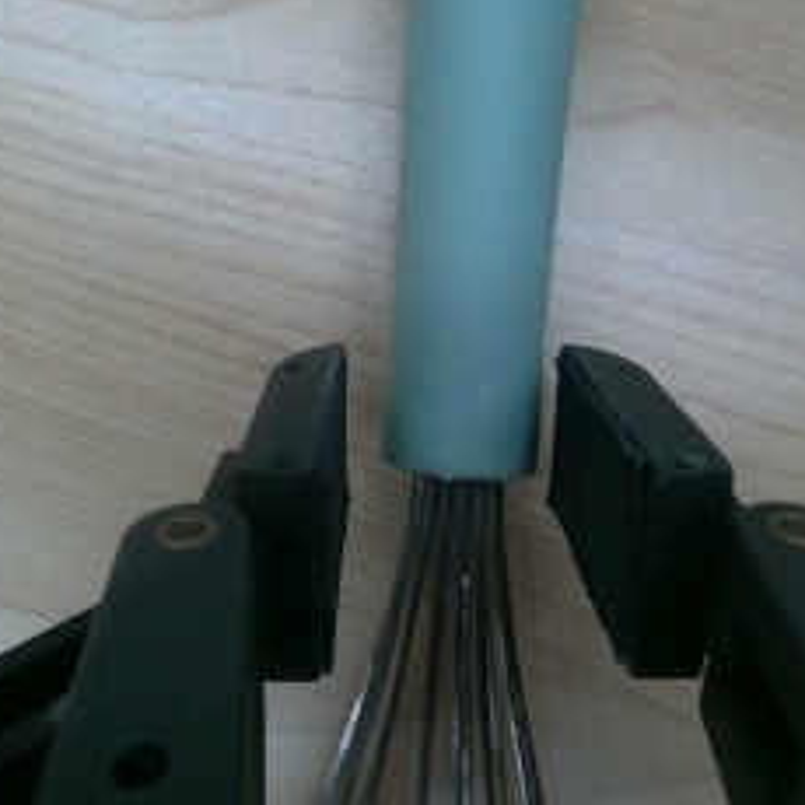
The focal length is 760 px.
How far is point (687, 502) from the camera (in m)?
0.072
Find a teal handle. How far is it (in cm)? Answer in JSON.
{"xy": [495, 12], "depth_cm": 8.1}
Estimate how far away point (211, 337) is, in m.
0.123
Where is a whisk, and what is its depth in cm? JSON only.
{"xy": [477, 225], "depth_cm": 8.5}
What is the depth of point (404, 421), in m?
0.092
